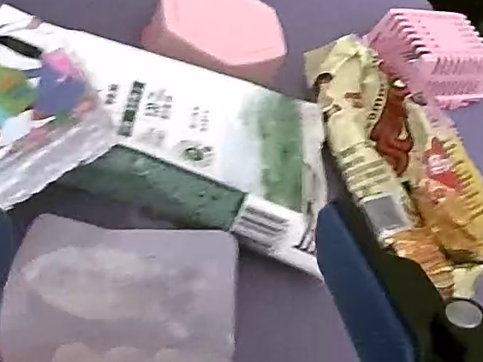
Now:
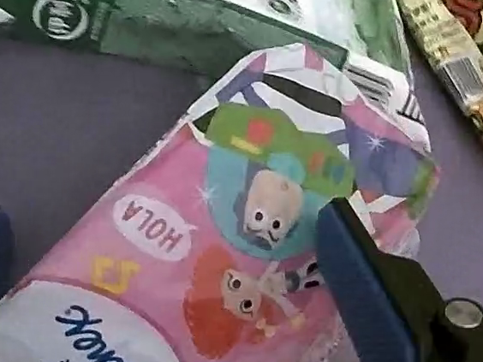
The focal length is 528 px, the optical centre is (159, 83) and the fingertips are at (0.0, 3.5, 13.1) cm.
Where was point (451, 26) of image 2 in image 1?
[376, 167]
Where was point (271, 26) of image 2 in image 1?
[178, 172]
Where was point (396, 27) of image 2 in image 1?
[303, 172]
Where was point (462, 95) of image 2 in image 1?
[379, 230]
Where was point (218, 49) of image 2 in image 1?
[136, 188]
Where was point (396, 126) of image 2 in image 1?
[288, 258]
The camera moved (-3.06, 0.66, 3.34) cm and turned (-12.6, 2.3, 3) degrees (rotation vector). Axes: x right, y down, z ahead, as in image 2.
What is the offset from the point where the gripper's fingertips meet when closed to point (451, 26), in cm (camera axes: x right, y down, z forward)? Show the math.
Same point in image 1: (376, 167)
Lens distortion: too large to triangulate
Estimated depth ≈ 18.9 cm
Right of the camera ≈ 11.8 cm
Down from the camera ≈ -2.3 cm
From the fingertips = (right, down, depth) - fingertips = (11.8, -2.3, 18.9) - (0.0, 3.5, 13.1) = (11.8, -5.8, 5.8) cm
Between the fingers? no
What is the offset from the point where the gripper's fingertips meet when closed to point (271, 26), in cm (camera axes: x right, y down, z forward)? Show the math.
Same point in image 1: (178, 172)
Lens distortion: small
Corrected for the turn = (178, 172) rotated by (12.6, -2.3, -3) degrees = (158, 55)
Shift in x = 158 - 271 = -113 px
Pixels from centre = 158 - 159 = -1 px
Depth = (focal length · move right - pixels from centre · move ahead) / shift = (528 · (-3.06) - (-1) · 3.34) / (-113) = (-1615.68 - (-3.34)) / (-113) = -1612.34 / (-113) = 14.3 cm
Right of the camera = (x - centre x) · depth / focal length = (271 - 159) · 14.3 / 528 = 3.0 cm
Down from the camera = (y - centre y) · depth / focal length = (26 - 83) · 14.3 / 528 = -1.5 cm
From the fingertips = (right, down, depth) - fingertips = (3.0, -1.5, 14.3) - (0.0, 3.5, 13.1) = (3.0, -5.0, 1.2) cm
Between the fingers? no
